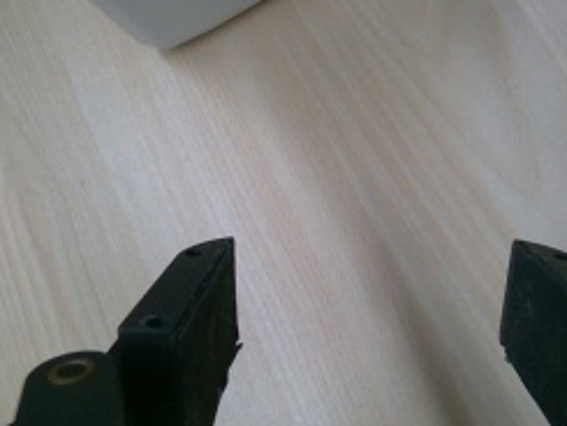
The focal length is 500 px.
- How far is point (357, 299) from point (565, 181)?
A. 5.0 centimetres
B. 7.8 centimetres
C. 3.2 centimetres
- B
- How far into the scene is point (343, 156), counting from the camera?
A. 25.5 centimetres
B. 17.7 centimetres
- B
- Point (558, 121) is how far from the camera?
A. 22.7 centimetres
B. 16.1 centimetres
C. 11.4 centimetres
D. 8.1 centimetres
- B
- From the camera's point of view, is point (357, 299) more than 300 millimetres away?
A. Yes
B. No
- B
